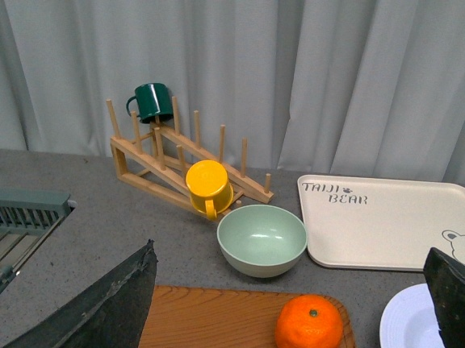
How far would the fingers have to move in a straight line to touch the wooden board seen at (x=207, y=336) (inches)? Reply in plain English.
=> Approximately 12.9 inches.
Would you say the end effector should go up or down, in its camera view, to point directly at the orange seen at (x=309, y=324)? Reply in plain English.
=> The answer is down.
The orange seen at (x=309, y=324) on the left side of the tool?
=> No
Along the gripper's pointing direction, would the orange seen at (x=309, y=324) lie beyond a 4 inches advance?
=> Yes
